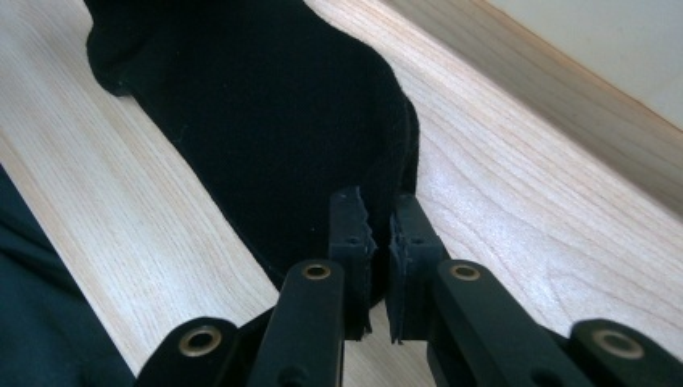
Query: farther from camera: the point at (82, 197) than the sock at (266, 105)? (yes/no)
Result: yes
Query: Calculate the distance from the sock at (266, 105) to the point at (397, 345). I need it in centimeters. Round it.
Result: about 10 cm
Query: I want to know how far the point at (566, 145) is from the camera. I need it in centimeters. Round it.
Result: about 12 cm
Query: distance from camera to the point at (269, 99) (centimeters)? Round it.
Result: about 13 cm
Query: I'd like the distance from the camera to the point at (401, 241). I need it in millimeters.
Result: about 79 mm
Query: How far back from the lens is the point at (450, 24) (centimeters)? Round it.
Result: about 14 cm
